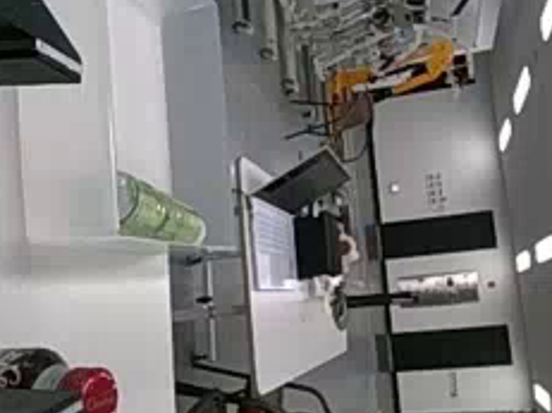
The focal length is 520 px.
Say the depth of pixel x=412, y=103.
665 centimeters.
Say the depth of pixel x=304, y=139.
516 centimeters.
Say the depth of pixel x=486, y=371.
631 centimeters.
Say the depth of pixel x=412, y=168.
660 centimeters.
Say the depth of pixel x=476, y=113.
649 centimeters.
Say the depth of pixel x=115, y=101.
62 centimeters.
